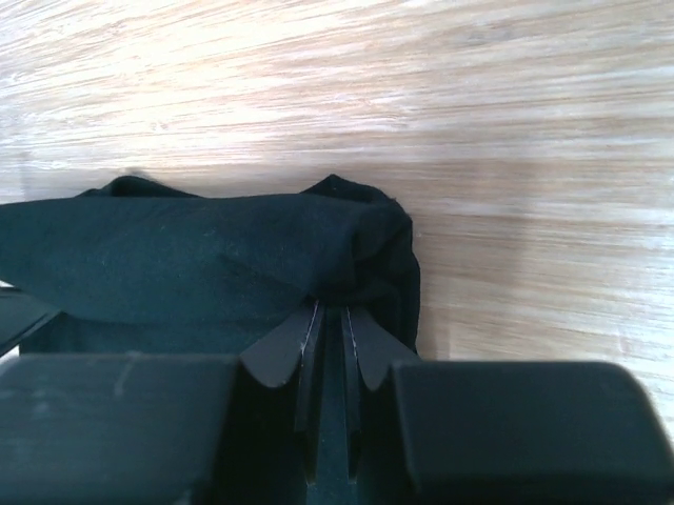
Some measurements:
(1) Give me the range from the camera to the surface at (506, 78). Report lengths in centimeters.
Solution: 11.6 centimeters.
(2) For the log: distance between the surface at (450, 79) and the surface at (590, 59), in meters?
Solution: 0.036 meters.
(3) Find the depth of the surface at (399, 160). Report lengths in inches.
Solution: 5.4 inches.
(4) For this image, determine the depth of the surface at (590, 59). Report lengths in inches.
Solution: 4.2 inches.
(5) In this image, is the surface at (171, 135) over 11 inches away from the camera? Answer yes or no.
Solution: No.
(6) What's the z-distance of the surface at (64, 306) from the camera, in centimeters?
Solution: 19.4 centimeters.
